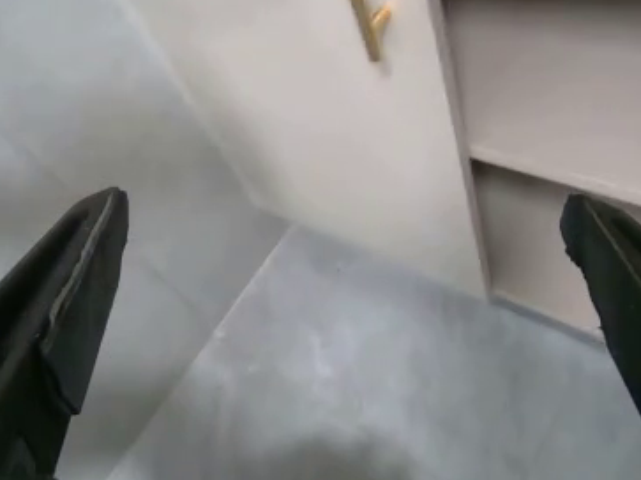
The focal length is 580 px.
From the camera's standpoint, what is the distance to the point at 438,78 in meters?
0.46

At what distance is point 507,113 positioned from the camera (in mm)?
557

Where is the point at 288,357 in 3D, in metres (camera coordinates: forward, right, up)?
(0.963, -0.054, -0.194)

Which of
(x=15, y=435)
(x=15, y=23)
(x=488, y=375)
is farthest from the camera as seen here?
(x=488, y=375)

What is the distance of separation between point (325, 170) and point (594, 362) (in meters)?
0.44

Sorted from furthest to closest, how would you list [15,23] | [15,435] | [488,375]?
[488,375]
[15,23]
[15,435]

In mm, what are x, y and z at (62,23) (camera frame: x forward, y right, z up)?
(611, -281, 236)

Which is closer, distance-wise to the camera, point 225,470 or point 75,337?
point 75,337

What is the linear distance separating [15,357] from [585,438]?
0.81 m

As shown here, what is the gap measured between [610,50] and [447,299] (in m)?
0.44

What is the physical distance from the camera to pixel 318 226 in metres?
0.90

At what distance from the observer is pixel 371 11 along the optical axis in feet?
1.41

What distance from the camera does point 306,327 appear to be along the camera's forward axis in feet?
3.19

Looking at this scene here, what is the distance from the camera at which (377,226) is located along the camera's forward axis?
2.550ft

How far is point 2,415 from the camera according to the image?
7.3cm

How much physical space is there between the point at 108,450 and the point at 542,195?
0.78 m

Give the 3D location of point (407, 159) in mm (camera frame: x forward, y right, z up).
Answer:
(586, 87, 82)

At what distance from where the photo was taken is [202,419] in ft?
3.20

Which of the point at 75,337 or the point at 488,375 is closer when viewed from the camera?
the point at 75,337

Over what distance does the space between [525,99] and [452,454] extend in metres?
0.49

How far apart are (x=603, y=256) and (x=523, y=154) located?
0.44 m

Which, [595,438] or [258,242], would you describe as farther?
[258,242]

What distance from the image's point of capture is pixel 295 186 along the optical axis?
81.1 centimetres
